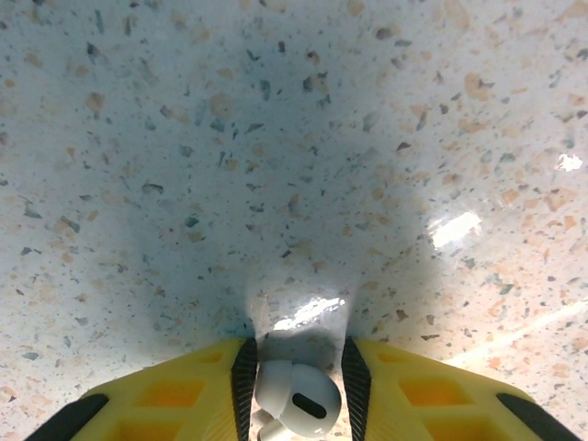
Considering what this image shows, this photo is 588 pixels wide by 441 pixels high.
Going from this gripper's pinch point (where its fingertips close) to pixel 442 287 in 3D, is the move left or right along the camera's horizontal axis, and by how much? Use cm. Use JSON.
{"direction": "right", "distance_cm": 3.2}

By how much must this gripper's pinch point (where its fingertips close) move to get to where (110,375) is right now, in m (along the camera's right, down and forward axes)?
(-0.052, 0.007, 0.005)

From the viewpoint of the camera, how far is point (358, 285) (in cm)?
8.3

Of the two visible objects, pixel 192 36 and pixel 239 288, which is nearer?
pixel 192 36

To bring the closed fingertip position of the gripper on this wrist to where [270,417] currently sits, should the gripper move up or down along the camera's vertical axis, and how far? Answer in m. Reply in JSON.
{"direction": "down", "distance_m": 0.021}

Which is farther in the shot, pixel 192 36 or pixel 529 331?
pixel 529 331

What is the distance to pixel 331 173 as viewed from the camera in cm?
7.3

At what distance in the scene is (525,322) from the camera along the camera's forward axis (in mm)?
85

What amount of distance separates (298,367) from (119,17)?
0.083 metres

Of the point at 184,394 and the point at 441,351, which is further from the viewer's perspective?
the point at 441,351

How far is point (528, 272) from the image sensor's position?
0.262ft

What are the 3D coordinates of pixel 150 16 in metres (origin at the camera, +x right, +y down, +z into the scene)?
(-0.025, -0.036, 0.062)

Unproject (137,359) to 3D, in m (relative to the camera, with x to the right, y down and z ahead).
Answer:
(-0.042, 0.036, 0.095)

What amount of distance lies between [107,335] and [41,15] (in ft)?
0.237

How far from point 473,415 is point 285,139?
0.188 feet

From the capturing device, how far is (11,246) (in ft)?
0.272

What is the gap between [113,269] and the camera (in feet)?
0.276

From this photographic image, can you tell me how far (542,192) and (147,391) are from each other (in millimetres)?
86

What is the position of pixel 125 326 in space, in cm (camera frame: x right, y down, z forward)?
(-4.3, 2.6, 9.1)

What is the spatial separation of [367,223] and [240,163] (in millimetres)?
29

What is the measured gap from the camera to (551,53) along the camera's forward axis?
0.062 meters

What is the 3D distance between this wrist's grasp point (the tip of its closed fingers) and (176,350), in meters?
0.032

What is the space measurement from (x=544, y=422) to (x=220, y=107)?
75 mm

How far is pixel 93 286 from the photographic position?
0.086 meters

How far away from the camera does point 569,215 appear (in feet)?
0.243
